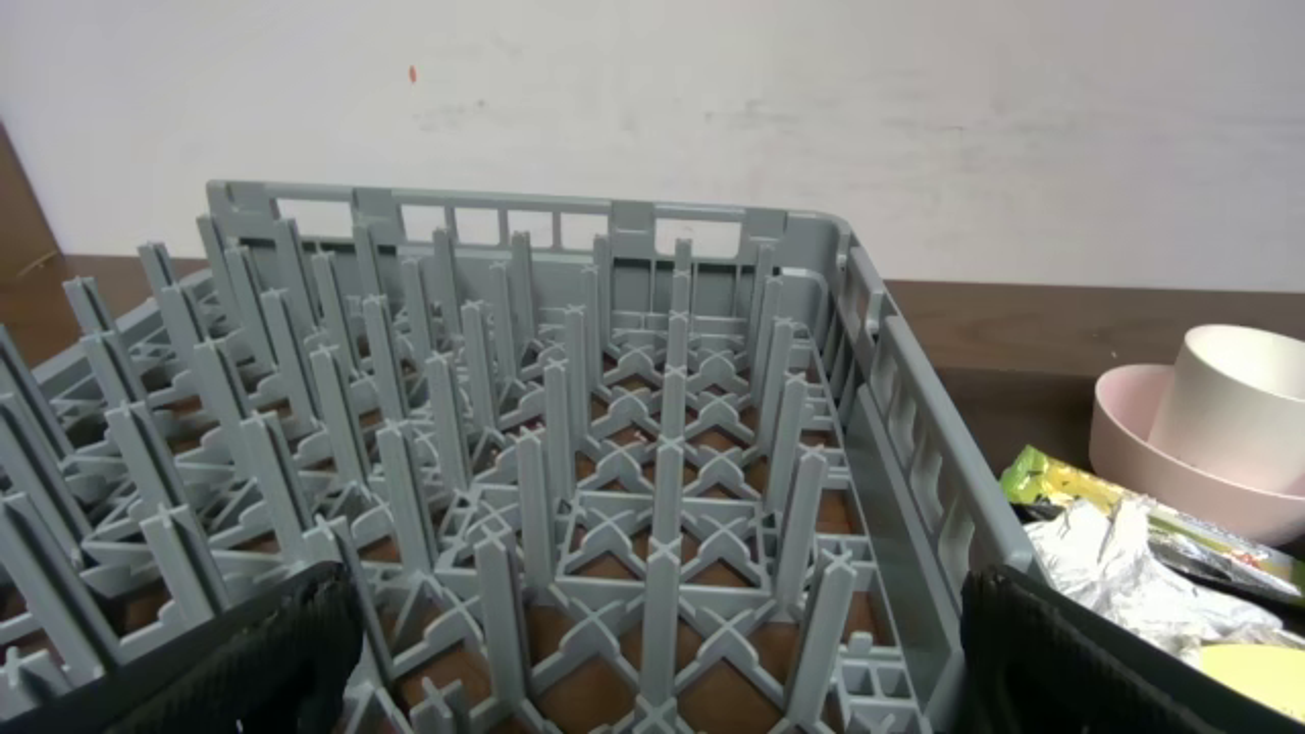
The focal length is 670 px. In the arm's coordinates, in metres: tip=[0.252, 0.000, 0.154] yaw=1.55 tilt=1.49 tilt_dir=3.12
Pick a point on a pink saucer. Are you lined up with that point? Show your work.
Pink saucer: pixel (1253, 512)
Going straight down, the gripper lands: below the picture
Gap right in the picture ~ 0.291 m
Gap up in the picture ~ 0.171 m
Picture right, in the arm's axes = (cos(yaw), sin(yaw)) = (cos(1.55), sin(1.55)) = (0.021, 1.000)
Picture up, in the arm's axes = (-sin(yaw), cos(yaw)) = (-1.000, 0.021)
Move = gap right * picture right + gap up * picture up = 0.291 * (0.021, 1.000) + 0.171 * (-1.000, 0.021) = (-0.165, 0.295) m
Goal = tip + move = (0.252, 0.000) + (-0.165, 0.295) = (0.087, 0.295) m
Length of the move = sqrt((-0.165)**2 + 0.295**2) = 0.338 m
Lined up (within 0.02 m)? 0.338 >= 0.02, so no
